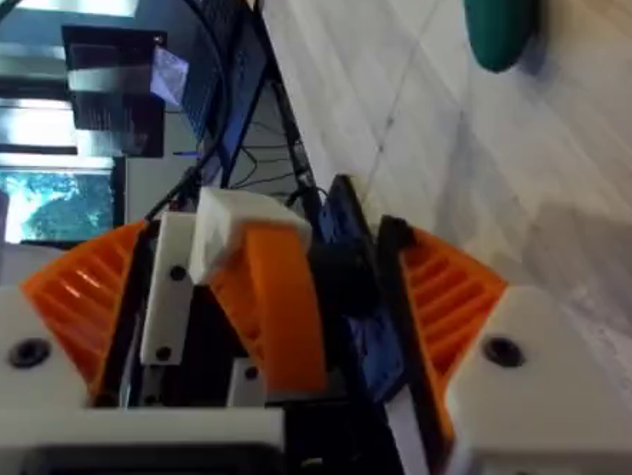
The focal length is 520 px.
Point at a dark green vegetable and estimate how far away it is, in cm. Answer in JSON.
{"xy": [501, 12], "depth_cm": 25.5}
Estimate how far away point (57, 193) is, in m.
3.124
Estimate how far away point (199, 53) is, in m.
1.123
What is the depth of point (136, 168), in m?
2.506
